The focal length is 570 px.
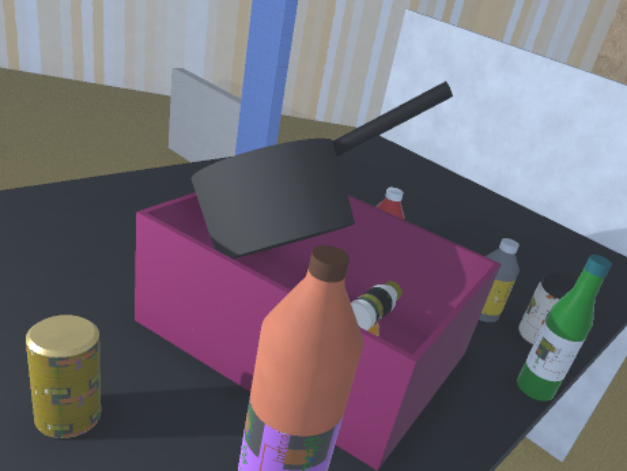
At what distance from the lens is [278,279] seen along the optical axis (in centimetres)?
97.5

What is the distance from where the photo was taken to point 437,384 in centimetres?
77.1

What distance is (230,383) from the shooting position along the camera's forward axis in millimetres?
743

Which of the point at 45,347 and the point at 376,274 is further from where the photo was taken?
the point at 376,274

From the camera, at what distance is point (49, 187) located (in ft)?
3.68

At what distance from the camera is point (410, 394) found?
62.2 centimetres

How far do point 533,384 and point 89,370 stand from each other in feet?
1.96

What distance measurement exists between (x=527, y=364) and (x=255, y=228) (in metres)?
0.45

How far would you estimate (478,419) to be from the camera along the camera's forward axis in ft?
2.48

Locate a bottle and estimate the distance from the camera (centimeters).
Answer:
(376, 304), 75.7 centimeters

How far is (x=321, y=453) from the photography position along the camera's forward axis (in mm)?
506

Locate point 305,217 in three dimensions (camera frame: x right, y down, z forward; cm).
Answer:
(-0.9, -2.2, 71.2)

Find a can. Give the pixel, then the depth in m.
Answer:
[64, 375], 0.584 m

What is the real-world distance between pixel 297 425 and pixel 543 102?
122.4 centimetres

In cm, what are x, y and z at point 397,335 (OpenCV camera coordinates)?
(13.4, 15.9, 89.3)

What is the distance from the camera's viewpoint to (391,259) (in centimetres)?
90.2

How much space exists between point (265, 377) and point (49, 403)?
0.27 m
